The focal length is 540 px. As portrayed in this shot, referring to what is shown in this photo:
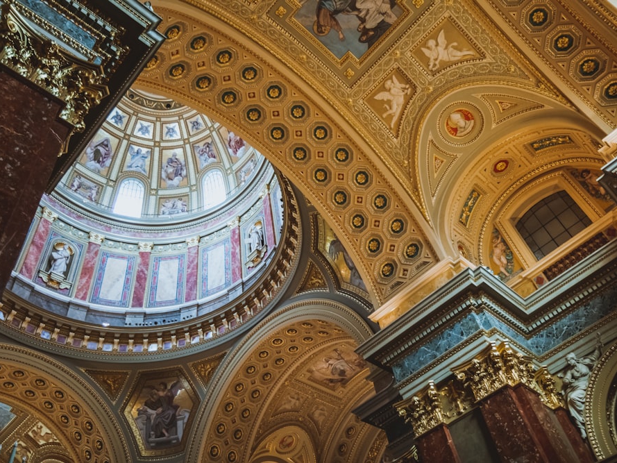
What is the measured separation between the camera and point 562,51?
837 centimetres

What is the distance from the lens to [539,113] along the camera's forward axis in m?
9.45

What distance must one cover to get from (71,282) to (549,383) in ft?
45.5

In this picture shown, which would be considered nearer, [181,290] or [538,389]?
[538,389]

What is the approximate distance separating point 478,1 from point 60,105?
6920mm

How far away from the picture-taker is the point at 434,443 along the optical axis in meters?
7.54

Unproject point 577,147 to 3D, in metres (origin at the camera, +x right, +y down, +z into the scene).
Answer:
(4.79, -1.50, 9.70)

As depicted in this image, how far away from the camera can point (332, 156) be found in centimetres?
1086

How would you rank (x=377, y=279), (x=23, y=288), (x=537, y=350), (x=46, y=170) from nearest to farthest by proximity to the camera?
(x=46, y=170) < (x=537, y=350) < (x=377, y=279) < (x=23, y=288)

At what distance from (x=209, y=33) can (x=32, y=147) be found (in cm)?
606

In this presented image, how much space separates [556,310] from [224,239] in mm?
11602

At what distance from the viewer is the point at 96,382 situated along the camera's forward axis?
48.9 feet

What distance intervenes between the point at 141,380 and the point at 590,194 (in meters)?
12.4

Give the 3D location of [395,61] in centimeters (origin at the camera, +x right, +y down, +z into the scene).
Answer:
(158, -309, 983)

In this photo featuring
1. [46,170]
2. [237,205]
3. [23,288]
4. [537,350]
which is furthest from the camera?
[237,205]

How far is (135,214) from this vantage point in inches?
767

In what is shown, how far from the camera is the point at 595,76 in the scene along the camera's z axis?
819 centimetres

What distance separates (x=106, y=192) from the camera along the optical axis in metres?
19.4

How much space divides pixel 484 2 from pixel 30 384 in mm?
14103

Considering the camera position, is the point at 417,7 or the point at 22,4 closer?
the point at 22,4

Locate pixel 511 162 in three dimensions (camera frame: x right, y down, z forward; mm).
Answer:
(3928, -1328, 10484)

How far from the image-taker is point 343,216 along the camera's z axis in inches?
438

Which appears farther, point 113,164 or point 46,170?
point 113,164
